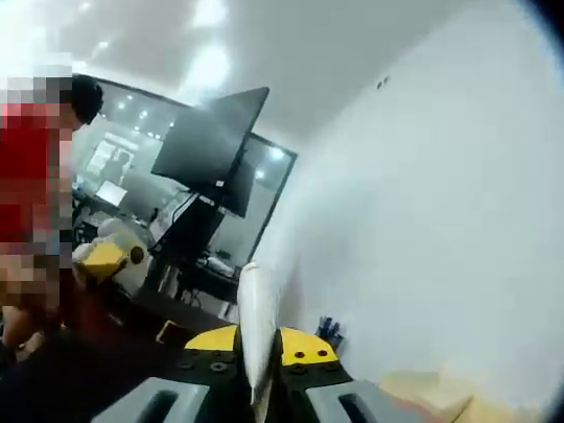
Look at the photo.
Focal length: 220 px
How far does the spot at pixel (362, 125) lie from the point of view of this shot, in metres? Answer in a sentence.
In this image, the depth of the spot at pixel (362, 125) is roughly 1.290 metres.
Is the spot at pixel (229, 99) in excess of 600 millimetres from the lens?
Yep.
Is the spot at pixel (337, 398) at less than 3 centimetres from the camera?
Nope.
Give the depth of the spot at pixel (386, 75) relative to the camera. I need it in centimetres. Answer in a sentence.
From the lens, the spot at pixel (386, 75) is about 118.9 centimetres away.
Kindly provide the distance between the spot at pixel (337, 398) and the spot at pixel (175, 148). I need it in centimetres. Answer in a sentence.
The spot at pixel (337, 398) and the spot at pixel (175, 148) are 97.3 centimetres apart.
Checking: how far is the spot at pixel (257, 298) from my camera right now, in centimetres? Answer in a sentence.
The range from the camera to the spot at pixel (257, 298) is 11.9 centimetres.
